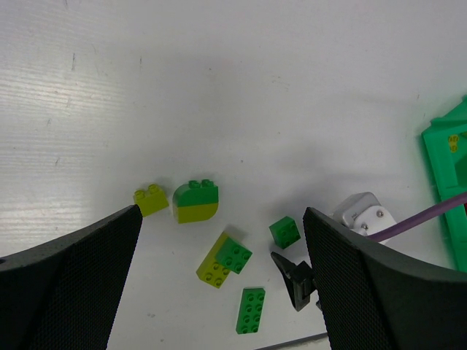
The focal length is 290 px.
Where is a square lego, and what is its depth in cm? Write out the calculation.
Pixel: (284, 232)
Edge pixels: (277, 221), (292, 243)
Size in pixels = √((292 − 277)² + (243 − 221)²) = 27 px
True size ≈ 3.7 cm
Depth = focal length × true size ÷ size in pixels = 290 × 3.7 ÷ 27 = 39.7 cm
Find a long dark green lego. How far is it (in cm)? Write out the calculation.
Pixel: (250, 310)
Edge pixels: (246, 333), (255, 287)
Size in pixels = √((255 − 246)² + (333 − 287)²) = 47 px
True size ≈ 6.5 cm
Depth = focal length × true size ÷ size in pixels = 290 × 6.5 ÷ 47 = 40.1 cm
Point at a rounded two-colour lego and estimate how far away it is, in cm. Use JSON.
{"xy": [196, 202], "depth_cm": 32.0}
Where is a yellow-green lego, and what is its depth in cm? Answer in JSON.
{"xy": [152, 199], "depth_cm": 30.2}
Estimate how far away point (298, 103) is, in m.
0.384
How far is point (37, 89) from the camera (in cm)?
27.4
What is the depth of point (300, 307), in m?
0.335
